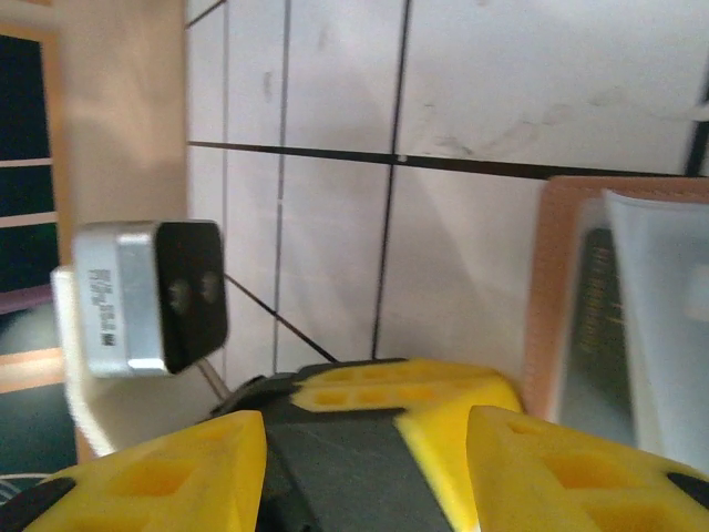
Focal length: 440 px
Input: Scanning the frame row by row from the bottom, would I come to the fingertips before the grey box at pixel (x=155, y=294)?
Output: Yes.
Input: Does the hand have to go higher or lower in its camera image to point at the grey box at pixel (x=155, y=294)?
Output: Up.
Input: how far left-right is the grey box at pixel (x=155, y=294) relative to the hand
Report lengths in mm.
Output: 53 mm to the left.
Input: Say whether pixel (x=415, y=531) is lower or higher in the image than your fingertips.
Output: Lower.
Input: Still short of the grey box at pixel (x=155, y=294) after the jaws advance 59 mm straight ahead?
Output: No.
